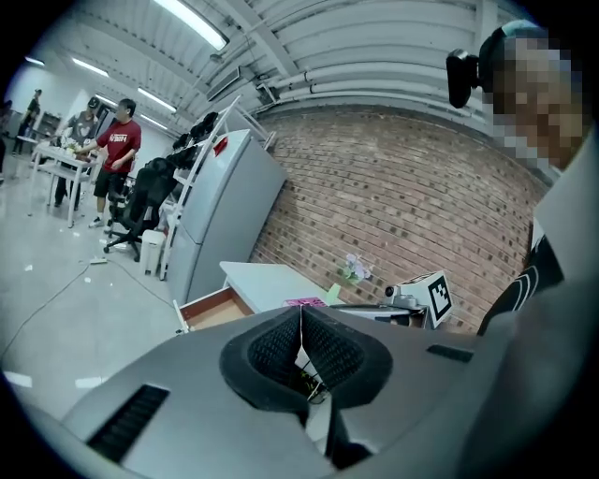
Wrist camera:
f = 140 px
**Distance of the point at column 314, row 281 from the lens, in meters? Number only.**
1.079

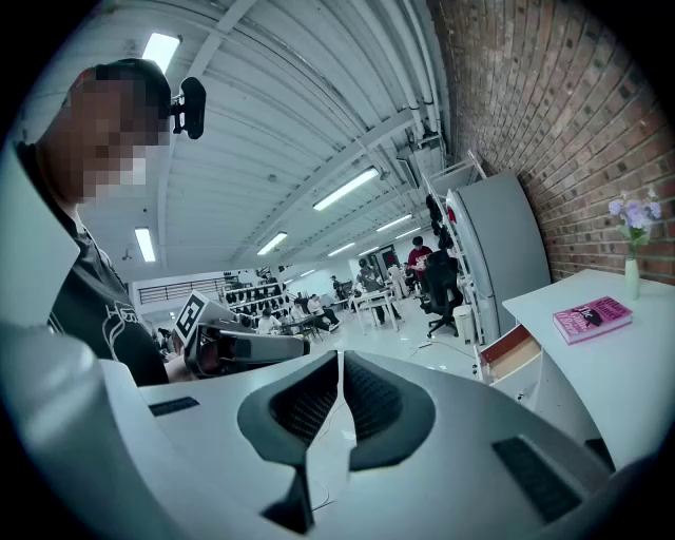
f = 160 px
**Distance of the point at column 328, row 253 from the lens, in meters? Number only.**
4.652

